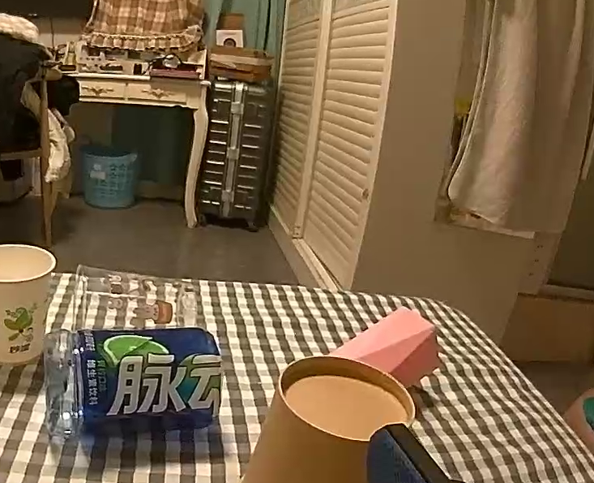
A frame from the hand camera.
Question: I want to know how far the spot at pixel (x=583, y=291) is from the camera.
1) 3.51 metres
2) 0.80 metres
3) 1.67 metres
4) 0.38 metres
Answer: 3)

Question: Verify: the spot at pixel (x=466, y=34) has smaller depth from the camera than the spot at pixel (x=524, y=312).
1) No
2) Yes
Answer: 2)

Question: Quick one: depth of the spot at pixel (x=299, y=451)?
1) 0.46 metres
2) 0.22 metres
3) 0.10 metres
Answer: 2)

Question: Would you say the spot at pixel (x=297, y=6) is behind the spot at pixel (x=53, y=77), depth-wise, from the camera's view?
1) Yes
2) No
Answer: 1)

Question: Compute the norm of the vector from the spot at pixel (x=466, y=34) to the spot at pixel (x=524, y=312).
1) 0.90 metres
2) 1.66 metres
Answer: 1)

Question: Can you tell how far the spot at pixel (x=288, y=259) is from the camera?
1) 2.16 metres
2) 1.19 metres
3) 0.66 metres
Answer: 1)

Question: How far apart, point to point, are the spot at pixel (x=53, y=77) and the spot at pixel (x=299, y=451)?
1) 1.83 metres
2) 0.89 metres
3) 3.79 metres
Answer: 1)

